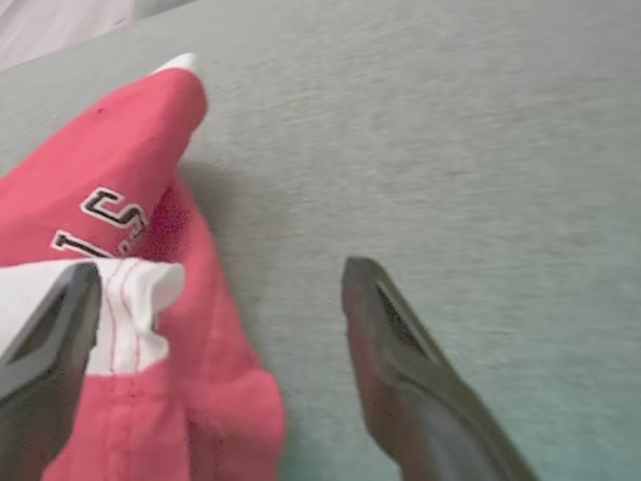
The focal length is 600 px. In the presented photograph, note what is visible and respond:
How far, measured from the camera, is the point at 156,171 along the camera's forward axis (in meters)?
0.169

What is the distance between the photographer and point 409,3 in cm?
26.5

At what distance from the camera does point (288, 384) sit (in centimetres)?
15.7

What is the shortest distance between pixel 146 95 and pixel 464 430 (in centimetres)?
14.2

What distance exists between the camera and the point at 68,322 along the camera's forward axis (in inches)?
3.40

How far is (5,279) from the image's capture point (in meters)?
0.141

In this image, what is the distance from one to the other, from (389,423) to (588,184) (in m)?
0.113

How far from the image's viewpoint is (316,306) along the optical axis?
0.169 metres

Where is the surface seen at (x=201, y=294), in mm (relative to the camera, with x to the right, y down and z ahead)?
(-31, 14, 155)

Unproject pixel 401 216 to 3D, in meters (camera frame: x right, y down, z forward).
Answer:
(0.023, -0.007, 0.182)

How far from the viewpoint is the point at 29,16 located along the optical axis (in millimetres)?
1653

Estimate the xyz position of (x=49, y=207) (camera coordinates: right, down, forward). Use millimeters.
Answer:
(-75, -9, 157)

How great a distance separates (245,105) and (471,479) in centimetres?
19.5

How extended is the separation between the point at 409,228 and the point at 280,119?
77mm

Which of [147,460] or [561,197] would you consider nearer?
[147,460]

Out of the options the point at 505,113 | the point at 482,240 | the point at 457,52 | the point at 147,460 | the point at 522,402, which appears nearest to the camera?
the point at 147,460

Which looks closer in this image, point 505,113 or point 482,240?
point 482,240

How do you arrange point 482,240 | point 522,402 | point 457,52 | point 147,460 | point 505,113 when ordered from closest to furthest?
point 147,460
point 522,402
point 482,240
point 505,113
point 457,52

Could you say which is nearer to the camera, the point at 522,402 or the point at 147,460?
the point at 147,460

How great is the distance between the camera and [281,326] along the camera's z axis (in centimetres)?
16.8

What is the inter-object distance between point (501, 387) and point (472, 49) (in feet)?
0.432

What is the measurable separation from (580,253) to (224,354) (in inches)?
3.59

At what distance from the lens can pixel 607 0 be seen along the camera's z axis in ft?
0.739
